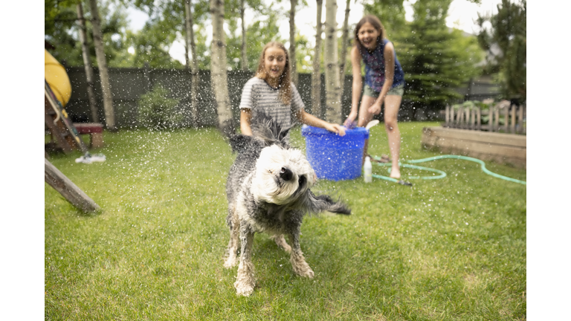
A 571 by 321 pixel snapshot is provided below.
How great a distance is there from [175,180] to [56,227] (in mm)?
1134

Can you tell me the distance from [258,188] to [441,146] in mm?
4568

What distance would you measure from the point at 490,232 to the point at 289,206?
2494mm

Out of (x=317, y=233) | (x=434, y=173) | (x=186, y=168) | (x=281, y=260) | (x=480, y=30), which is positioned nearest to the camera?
(x=281, y=260)

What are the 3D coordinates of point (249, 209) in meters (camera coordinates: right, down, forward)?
(-0.23, 0.31, 1.74)

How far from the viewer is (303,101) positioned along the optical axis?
9.86ft

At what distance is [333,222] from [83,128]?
11.3ft

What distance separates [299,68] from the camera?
3160 mm

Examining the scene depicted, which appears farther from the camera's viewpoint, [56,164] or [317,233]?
[56,164]

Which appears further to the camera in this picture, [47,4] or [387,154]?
[387,154]

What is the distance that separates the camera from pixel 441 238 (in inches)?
106

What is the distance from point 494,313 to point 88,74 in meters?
4.54

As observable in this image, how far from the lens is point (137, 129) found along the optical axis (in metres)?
3.00

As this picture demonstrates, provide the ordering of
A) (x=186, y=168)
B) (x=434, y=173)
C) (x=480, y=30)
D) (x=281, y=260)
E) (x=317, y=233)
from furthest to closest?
(x=434, y=173)
(x=480, y=30)
(x=186, y=168)
(x=317, y=233)
(x=281, y=260)

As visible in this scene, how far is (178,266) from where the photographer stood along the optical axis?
210 cm

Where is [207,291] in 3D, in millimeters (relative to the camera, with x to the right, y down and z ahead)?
(-517, 866, 1828)

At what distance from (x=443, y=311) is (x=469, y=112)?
390 cm

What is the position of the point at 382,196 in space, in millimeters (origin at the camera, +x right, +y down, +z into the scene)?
(1253, 466, 3578)

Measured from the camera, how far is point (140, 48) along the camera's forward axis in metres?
2.99

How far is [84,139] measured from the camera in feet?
11.8

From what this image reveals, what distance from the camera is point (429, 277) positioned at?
2.08 m

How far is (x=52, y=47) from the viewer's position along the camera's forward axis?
3.39 m
